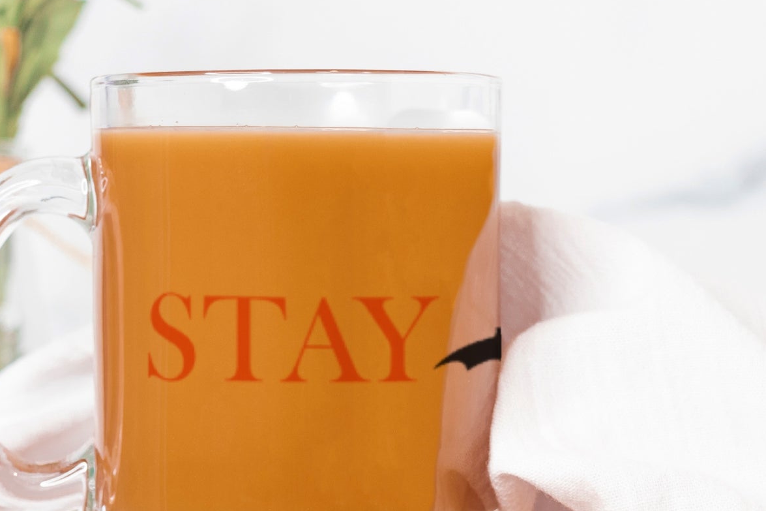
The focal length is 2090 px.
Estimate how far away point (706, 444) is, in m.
0.40
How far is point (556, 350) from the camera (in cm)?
41.0
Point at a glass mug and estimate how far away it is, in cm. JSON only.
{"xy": [265, 329], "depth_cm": 37.8}
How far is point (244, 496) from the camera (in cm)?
38.1
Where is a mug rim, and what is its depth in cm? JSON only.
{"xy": [287, 73], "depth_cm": 37.9}
